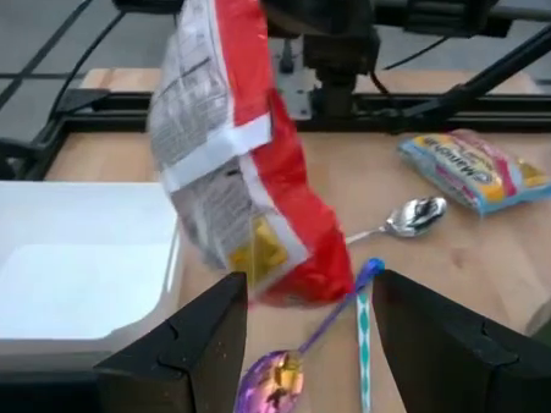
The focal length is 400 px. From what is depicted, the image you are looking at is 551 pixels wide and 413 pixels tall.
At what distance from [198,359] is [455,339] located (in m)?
0.04

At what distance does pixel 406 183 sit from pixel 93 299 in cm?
36.2

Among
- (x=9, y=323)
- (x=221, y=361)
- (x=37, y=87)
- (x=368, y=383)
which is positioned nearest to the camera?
(x=221, y=361)

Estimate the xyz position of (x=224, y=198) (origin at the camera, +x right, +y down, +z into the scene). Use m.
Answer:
(-0.014, -0.002, 0.110)

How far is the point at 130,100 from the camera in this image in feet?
1.84

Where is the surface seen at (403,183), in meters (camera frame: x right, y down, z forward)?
(0.153, -0.027, 0.476)

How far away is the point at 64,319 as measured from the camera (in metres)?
0.34

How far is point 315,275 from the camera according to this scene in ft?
0.37

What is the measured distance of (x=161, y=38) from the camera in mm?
2635

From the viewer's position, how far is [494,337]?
0.218 feet

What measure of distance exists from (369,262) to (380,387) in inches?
4.69

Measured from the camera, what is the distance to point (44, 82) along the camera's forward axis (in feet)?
7.42

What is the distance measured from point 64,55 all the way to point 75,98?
7.672ft

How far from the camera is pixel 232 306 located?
84mm

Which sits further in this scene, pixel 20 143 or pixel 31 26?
pixel 31 26

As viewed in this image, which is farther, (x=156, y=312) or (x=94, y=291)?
(x=94, y=291)

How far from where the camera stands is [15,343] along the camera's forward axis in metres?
0.26

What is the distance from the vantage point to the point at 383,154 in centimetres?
51.3

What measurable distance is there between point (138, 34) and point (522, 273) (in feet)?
9.36

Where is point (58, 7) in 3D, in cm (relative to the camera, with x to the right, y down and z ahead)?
(-166.1, -151.6, 300.1)

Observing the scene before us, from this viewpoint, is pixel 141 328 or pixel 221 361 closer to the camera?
pixel 221 361

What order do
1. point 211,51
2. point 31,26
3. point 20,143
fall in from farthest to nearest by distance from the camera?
point 31,26 → point 20,143 → point 211,51

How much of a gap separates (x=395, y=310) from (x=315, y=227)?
0.103 feet
